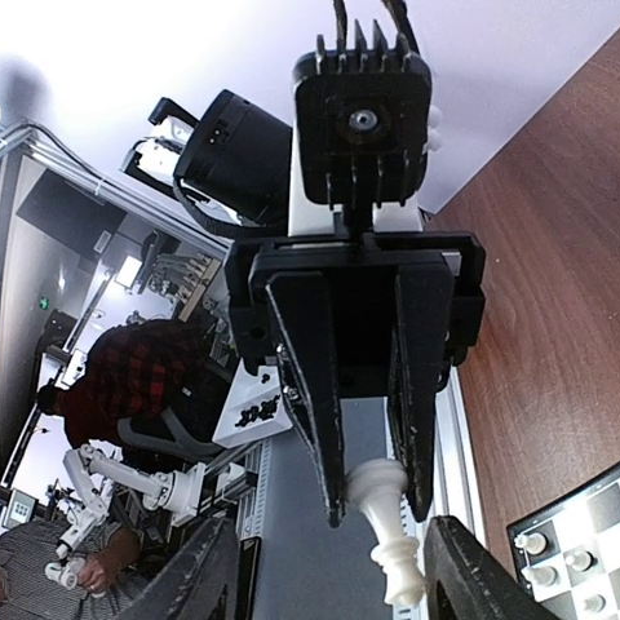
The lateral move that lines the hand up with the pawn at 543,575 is 16.4 centimeters right.
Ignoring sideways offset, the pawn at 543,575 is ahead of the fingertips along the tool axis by 9.5 centimeters.
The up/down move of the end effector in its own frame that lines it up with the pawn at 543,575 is 20.4 centimeters down.
